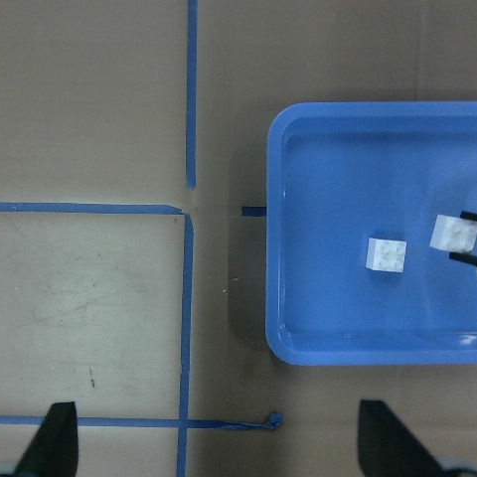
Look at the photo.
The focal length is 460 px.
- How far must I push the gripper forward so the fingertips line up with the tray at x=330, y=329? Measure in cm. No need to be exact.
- 34cm
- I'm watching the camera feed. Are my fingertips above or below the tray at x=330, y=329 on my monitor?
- below
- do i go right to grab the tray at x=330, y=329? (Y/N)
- Y
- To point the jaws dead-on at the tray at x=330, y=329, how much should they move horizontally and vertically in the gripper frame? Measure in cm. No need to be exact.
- right by 15cm, then down by 8cm
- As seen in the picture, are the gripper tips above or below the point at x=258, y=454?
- above
